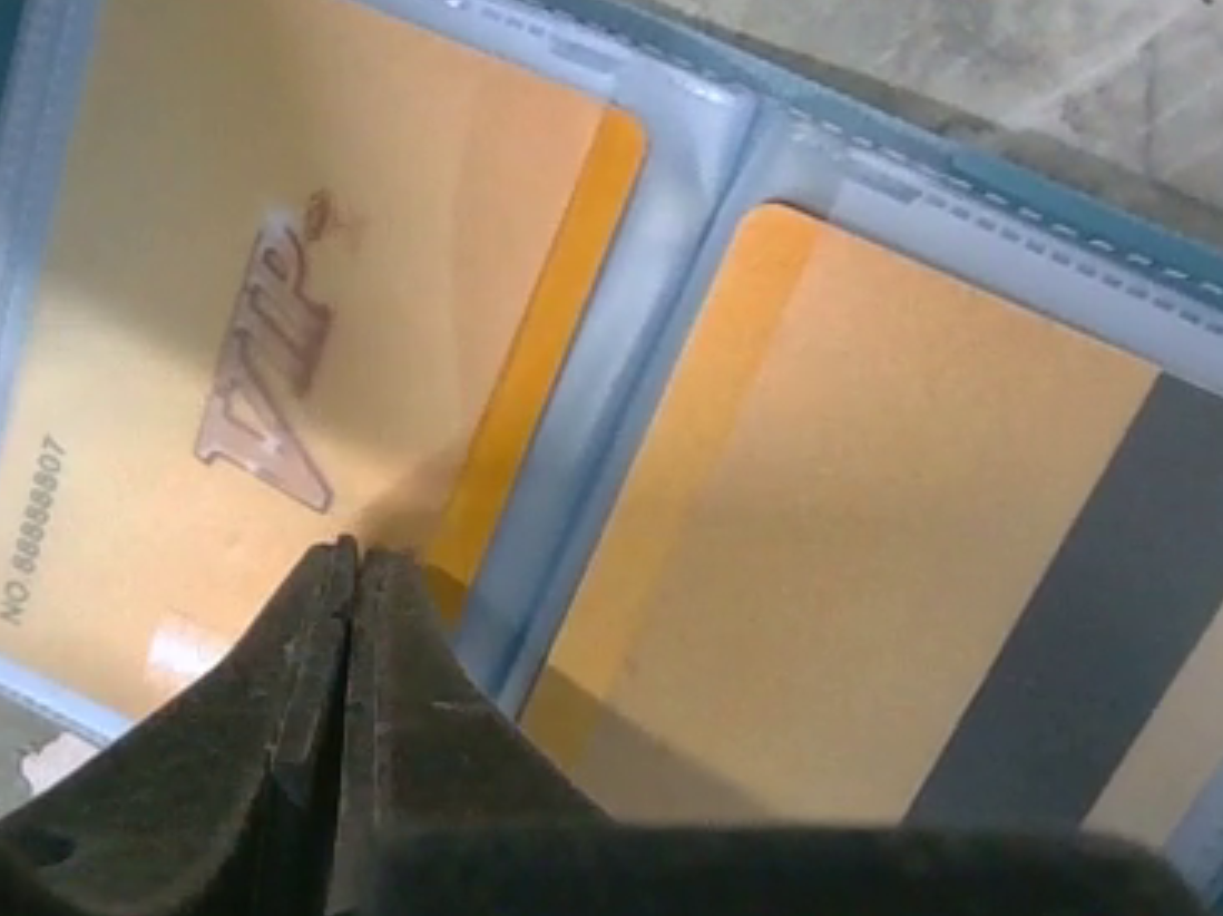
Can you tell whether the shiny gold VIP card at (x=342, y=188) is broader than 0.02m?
yep
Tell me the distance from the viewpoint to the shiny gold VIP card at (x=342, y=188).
Roughly 13.9cm.
